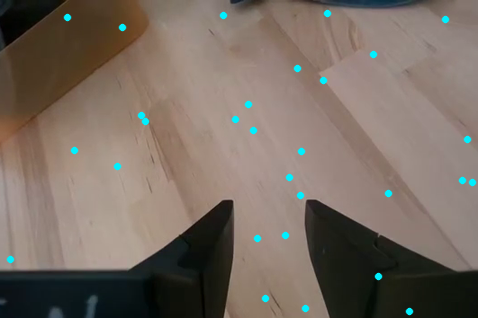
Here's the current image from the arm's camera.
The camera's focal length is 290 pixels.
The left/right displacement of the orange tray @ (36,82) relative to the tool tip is 20.7 cm to the left.
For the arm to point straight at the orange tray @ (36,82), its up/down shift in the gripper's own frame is 3.6 cm up.
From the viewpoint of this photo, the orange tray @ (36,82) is 27.2 cm away.
